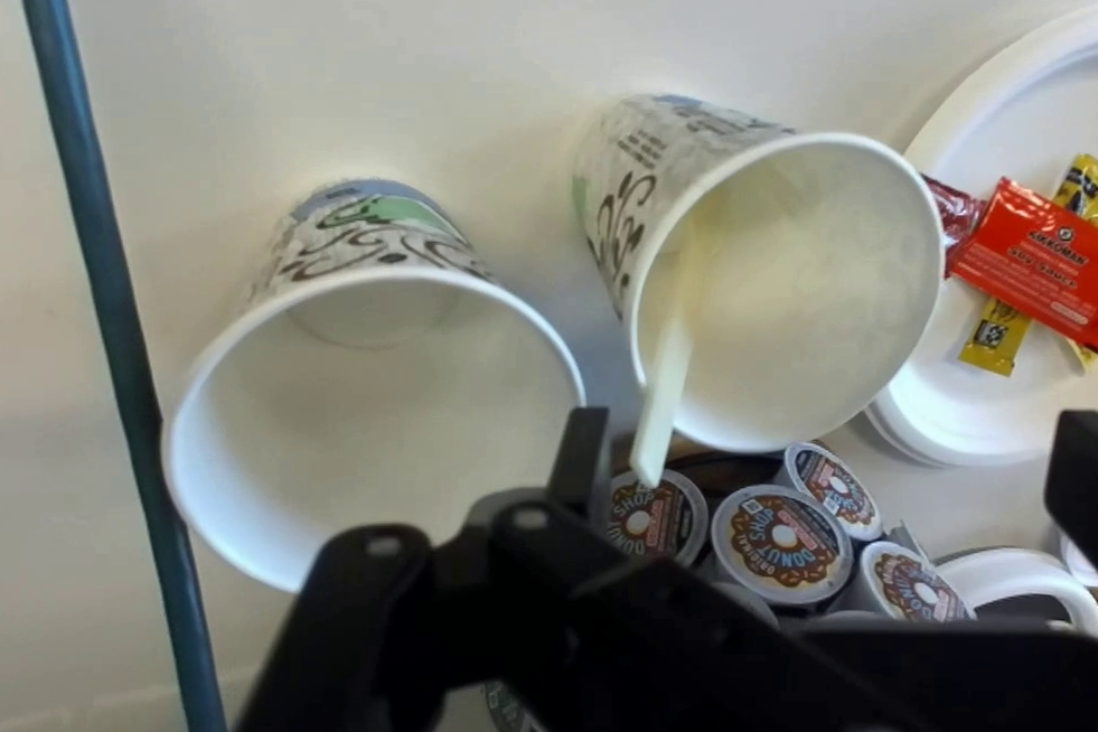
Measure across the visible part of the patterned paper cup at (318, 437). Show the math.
Real size: about 8.3 cm
Endpoints: (206, 541), (492, 278)
Apparent size = sqrt((492 - 206)^2 + (541 - 278)^2) = 389 px
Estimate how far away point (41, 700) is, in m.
0.31
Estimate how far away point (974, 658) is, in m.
0.09
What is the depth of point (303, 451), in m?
0.22
